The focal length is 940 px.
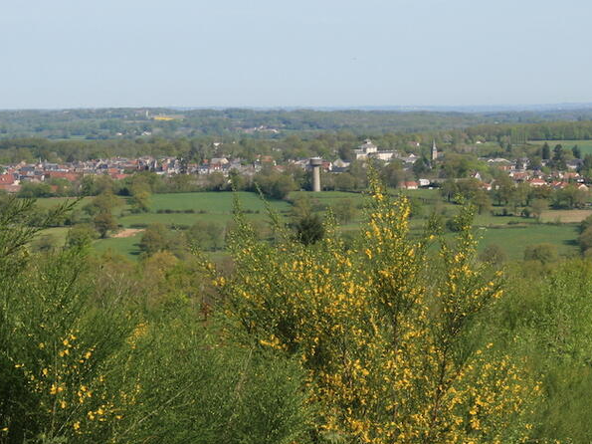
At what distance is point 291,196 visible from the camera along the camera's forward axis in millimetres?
46300

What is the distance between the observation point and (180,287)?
124ft

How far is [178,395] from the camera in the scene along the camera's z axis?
32.5 ft

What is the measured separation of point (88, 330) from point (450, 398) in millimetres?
5365

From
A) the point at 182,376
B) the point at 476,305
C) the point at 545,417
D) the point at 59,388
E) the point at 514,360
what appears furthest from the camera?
the point at 545,417

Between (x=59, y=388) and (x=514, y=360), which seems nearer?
(x=59, y=388)

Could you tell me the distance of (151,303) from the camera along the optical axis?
20143 millimetres

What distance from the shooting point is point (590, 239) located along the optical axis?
66.4 m

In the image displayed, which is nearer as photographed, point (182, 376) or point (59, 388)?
point (59, 388)

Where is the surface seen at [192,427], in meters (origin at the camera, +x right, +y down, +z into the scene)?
(-1.10, 2.20, 10.19)

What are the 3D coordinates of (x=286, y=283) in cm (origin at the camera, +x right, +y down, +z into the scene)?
(-15, 93, 1440)

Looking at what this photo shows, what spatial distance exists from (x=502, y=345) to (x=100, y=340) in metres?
14.7

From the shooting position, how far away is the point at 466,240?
44.3 ft

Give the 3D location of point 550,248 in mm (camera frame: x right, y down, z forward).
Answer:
(15942, 1655, 58525)

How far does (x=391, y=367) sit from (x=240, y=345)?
2.42 m

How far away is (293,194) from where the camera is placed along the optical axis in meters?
49.0

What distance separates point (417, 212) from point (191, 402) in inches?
250

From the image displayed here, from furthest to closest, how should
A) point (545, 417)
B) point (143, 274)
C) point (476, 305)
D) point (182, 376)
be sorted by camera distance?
point (143, 274)
point (545, 417)
point (476, 305)
point (182, 376)

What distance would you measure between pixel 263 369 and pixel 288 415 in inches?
37.1

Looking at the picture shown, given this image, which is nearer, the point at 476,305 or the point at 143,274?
the point at 476,305

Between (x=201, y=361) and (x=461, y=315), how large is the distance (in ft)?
13.3

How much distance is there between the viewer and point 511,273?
32450 millimetres

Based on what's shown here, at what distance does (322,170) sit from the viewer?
226 feet
